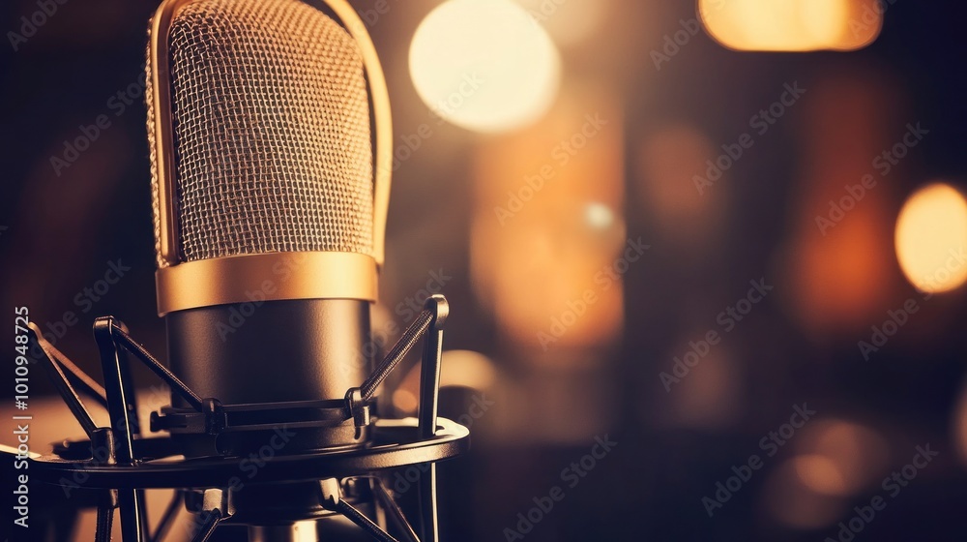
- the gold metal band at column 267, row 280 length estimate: 2.0 inches
